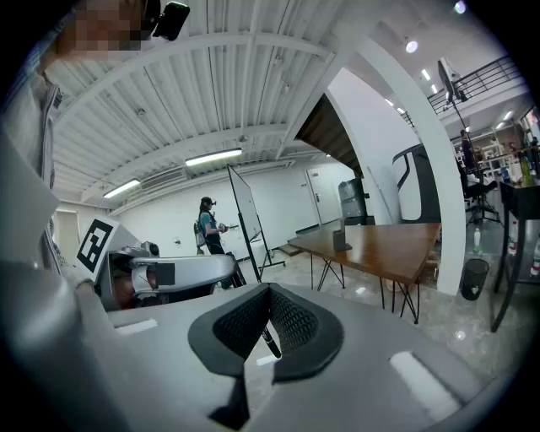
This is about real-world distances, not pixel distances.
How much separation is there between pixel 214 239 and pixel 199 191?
2.06m

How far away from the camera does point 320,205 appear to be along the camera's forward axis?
417.4 centimetres

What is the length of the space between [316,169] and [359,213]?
2510mm

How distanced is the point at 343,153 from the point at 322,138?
0.61 meters

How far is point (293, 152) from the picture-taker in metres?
3.44

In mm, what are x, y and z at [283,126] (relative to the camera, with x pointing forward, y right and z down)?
(2342, 259, -1874)

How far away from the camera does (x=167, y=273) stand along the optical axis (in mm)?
97

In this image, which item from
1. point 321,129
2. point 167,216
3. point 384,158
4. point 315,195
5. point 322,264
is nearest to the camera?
point 384,158

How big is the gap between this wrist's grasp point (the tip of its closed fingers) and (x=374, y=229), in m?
1.03

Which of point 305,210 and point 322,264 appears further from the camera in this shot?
point 305,210

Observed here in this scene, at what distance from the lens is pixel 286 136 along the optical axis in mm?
2465

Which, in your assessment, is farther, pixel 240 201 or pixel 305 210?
pixel 305 210

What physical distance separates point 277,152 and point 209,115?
2156 mm

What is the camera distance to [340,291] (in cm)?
114.9

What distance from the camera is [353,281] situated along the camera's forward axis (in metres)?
1.23

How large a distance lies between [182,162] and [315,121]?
10.151 feet

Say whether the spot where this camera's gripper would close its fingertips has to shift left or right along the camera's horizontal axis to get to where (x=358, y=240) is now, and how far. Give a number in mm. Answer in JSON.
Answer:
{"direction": "right", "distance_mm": 557}

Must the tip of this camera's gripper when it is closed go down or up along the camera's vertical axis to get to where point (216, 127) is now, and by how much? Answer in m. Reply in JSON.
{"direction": "up", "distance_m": 1.689}

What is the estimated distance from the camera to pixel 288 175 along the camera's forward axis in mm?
4036

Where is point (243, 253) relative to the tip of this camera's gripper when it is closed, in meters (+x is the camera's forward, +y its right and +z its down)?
(3.280, -0.742, 0.966)

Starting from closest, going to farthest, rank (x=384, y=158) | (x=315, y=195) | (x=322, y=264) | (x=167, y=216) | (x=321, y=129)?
(x=384, y=158) < (x=322, y=264) < (x=321, y=129) < (x=167, y=216) < (x=315, y=195)

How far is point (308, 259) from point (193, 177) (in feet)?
12.30

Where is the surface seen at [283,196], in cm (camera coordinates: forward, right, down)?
(392.7, 38.5, -63.4)

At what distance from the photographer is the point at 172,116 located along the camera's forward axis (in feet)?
4.33

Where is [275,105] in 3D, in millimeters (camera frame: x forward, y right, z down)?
(1826, 84, -1945)

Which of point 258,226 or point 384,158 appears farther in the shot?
point 258,226

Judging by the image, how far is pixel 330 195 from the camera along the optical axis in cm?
430.5
